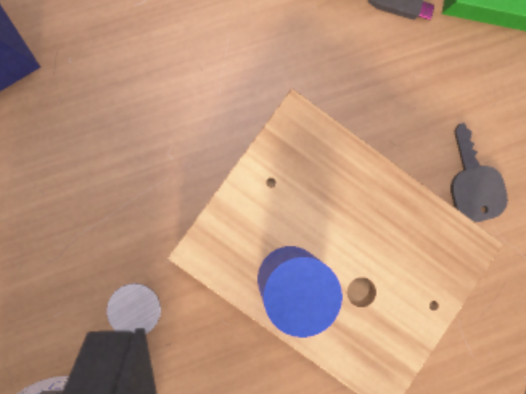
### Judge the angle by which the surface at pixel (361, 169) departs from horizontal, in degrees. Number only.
0

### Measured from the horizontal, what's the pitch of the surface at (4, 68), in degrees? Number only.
90

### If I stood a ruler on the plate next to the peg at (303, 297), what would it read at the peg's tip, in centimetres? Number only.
4

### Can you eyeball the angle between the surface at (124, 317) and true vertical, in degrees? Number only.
90

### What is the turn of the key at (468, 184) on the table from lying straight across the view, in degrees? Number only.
76

